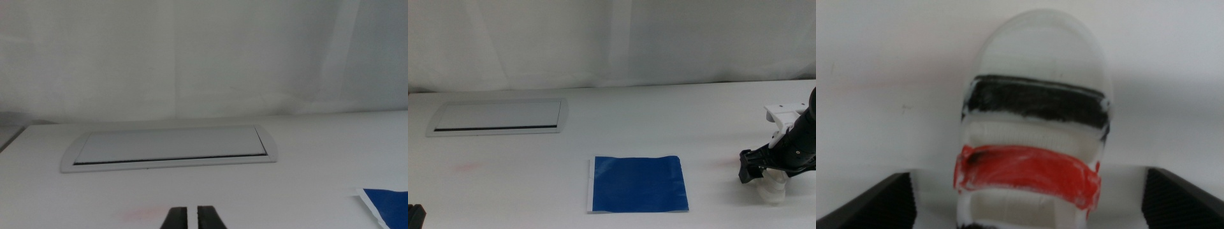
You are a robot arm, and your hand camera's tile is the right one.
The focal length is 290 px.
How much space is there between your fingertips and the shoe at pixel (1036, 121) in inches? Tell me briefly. Straight-line range from the fingertips to the shoe at pixel (1036, 121): 1.7 inches.
